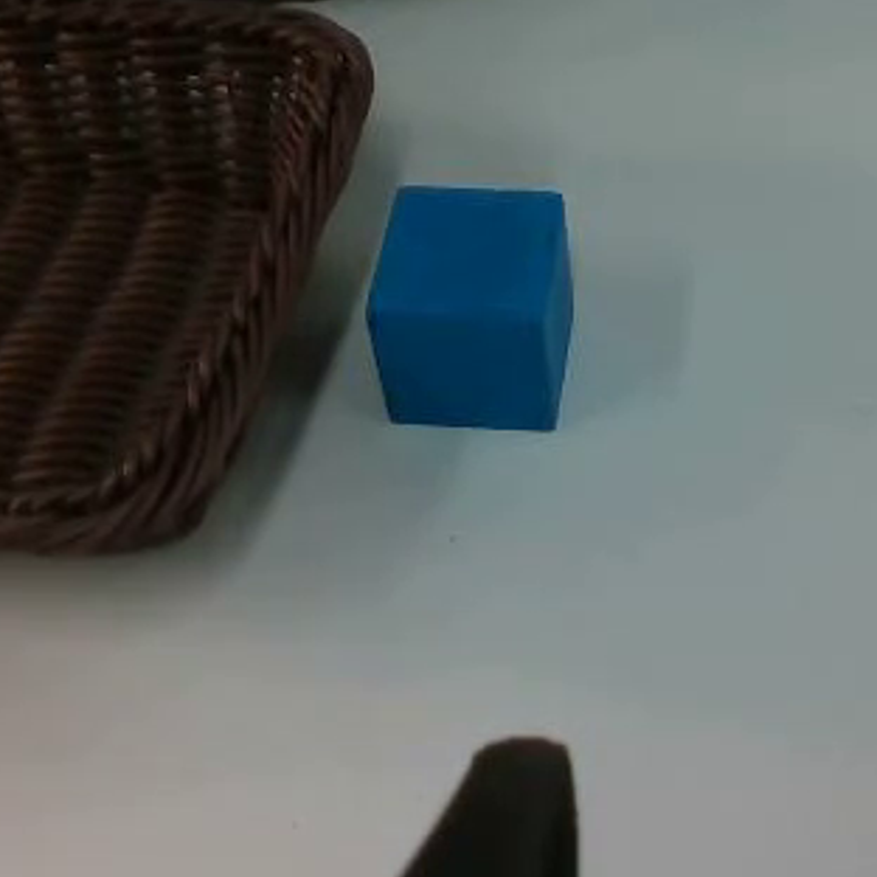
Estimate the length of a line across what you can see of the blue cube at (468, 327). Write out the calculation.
Physical span ≈ 6.8 cm
Edges: (465, 426), (473, 190)
Span in pixels = √((473 − 465)² + (426 − 190)²) = 236 px
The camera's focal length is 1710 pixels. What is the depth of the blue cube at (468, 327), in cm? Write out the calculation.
Depth = focal length × physical span / span in pixels = 1710 × 6.8 / 236 = 49.3 cm
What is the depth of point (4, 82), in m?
0.54
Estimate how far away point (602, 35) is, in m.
0.61
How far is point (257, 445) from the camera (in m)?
0.50
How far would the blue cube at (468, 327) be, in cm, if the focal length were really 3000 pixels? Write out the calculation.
Depth = focal length × physical span / span in pixels = 3000 × 6.8 / 236 = 86.4 cm
